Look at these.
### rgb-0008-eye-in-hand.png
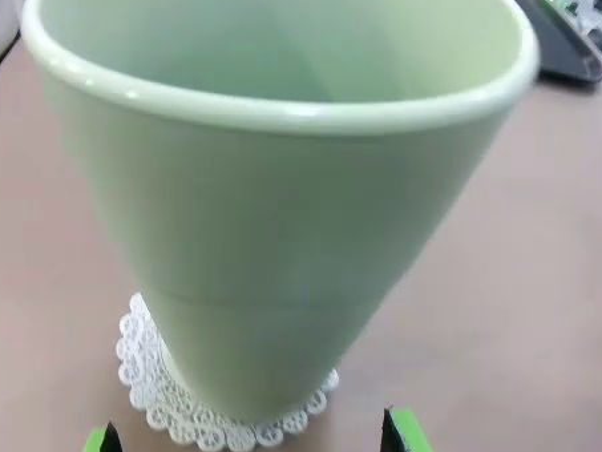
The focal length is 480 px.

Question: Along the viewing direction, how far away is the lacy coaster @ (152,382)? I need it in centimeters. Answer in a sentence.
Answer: The photo places the lacy coaster @ (152,382) at a depth of 18.6 centimetres.

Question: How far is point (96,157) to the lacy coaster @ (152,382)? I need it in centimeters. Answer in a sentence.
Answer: As the crow flies, point (96,157) to the lacy coaster @ (152,382) is 13.9 centimetres.

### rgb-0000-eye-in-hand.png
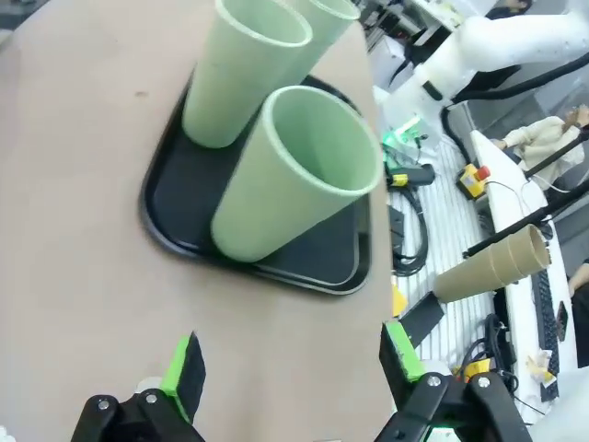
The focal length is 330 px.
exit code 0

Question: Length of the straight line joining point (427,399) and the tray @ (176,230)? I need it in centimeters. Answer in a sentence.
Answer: The straight-line distance between point (427,399) and the tray @ (176,230) is 26.2 centimetres.

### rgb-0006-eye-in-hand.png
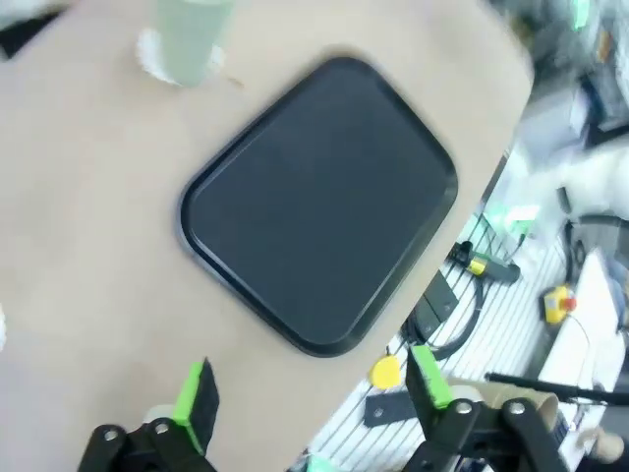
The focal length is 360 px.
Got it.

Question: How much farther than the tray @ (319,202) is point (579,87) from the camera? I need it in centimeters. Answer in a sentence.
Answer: Taking the tray @ (319,202) as the reference, point (579,87) is farther away by 114.6 centimetres.

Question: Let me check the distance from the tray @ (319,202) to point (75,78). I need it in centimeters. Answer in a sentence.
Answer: From the tray @ (319,202) to point (75,78) it is 32.6 centimetres.

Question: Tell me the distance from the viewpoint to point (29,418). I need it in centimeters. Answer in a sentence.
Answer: The z-distance from the camera to point (29,418) is 26.4 centimetres.

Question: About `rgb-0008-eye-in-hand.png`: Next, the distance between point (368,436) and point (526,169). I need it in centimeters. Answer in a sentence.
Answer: A string stretched from point (368,436) to point (526,169) would measure 21.0 centimetres.

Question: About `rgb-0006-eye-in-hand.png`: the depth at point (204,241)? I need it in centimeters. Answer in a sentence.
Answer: In camera coordinates, point (204,241) has a depth of 35.8 centimetres.

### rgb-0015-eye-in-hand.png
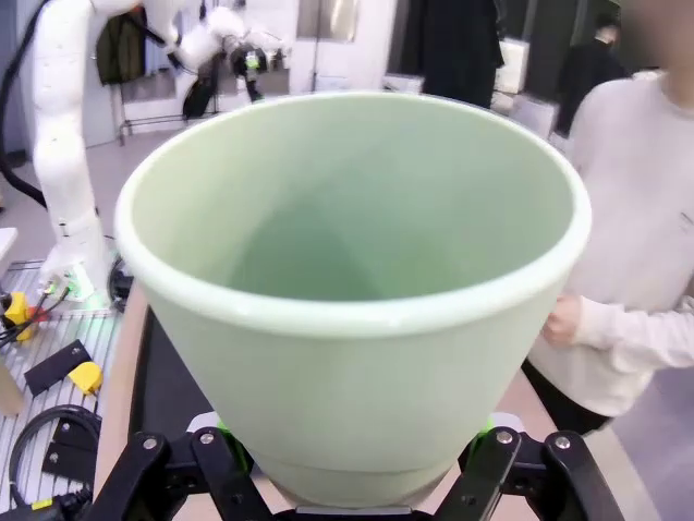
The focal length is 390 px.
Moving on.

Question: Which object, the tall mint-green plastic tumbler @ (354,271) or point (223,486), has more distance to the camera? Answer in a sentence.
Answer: Given the tall mint-green plastic tumbler @ (354,271) and point (223,486), the farther one from the lens is the tall mint-green plastic tumbler @ (354,271).

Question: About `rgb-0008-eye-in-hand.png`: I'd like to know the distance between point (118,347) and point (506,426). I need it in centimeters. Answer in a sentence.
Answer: Point (118,347) and point (506,426) sit about 17.7 centimetres from each other.

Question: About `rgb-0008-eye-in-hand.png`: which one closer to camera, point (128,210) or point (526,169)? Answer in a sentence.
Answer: When point (128,210) and point (526,169) are compared by distance to the camera, the closer is point (128,210).

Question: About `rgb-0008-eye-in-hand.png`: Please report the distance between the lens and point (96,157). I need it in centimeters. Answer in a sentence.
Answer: The distance from the camera to point (96,157) comes out to 7.3 centimetres.

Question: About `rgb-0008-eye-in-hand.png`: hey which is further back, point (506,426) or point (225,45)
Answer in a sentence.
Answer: Between point (506,426) and point (225,45), the one lying at greater depth is point (506,426).

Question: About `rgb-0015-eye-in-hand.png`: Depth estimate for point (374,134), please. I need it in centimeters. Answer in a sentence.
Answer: Point (374,134) has a depth from the camera of 11.0 centimetres.

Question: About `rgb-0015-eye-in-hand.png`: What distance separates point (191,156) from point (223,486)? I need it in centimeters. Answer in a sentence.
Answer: Going straight from point (191,156) to point (223,486) covers 8.0 centimetres.

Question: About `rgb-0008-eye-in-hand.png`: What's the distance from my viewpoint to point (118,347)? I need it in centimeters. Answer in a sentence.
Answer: The distance from the camera to point (118,347) comes out to 19.4 centimetres.

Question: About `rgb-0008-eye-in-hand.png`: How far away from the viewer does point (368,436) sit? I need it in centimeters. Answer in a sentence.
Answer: Judging by eye, point (368,436) is 18.4 centimetres from the camera.

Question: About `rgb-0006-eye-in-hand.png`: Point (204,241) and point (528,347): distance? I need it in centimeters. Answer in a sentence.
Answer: The actual distance between point (204,241) and point (528,347) is close to 83.3 centimetres.

